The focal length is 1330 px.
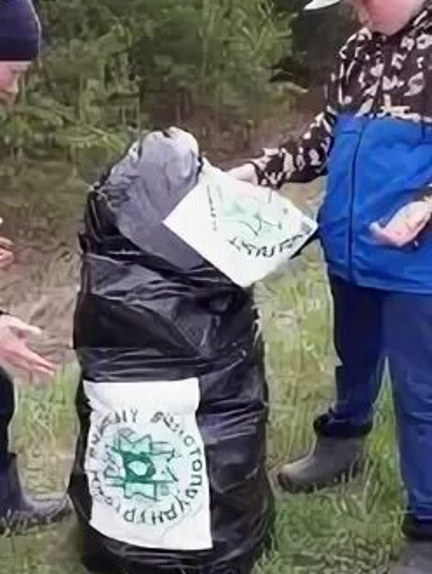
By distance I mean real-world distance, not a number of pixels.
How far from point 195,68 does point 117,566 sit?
412 centimetres

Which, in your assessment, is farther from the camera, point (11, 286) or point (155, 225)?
point (11, 286)

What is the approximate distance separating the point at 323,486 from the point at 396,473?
0.58 ft

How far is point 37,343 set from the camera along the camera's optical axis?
498 centimetres

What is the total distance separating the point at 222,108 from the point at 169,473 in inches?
172

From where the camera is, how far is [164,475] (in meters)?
2.59

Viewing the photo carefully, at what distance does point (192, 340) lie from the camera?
2598mm

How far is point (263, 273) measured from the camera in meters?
2.63

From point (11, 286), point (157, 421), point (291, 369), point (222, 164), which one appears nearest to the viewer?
point (157, 421)

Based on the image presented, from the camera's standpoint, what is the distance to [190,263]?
2596mm

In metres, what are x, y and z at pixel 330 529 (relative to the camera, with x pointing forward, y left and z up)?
(2.99, -0.25, -0.54)

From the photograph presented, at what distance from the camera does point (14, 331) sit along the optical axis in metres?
2.37

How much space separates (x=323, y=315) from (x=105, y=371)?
1939 mm

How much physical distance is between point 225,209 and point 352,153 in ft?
0.94

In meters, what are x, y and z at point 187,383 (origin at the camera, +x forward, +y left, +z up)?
(2.59, 0.06, -0.19)

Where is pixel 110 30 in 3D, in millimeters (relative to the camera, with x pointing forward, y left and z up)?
(5830, 465, 1134)

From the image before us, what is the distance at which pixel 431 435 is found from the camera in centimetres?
273

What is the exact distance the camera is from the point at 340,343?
3.09 meters

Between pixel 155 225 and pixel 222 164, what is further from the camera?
pixel 222 164

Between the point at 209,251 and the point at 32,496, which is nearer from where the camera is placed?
the point at 209,251

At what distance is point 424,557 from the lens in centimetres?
279

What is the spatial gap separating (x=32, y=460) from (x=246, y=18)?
373 centimetres

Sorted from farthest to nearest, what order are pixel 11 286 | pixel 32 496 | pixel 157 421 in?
1. pixel 11 286
2. pixel 32 496
3. pixel 157 421
